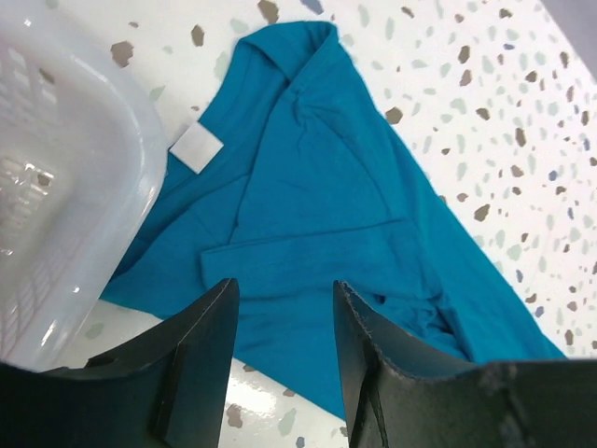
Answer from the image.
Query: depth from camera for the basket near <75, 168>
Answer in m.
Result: 0.203 metres
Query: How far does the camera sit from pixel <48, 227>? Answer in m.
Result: 0.204 metres
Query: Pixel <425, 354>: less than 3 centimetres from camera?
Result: no
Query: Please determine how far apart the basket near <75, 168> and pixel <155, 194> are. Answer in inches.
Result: 3.9 inches
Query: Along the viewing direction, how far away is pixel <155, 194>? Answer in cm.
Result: 13.9 centimetres
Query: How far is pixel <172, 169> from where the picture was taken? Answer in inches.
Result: 9.1 inches
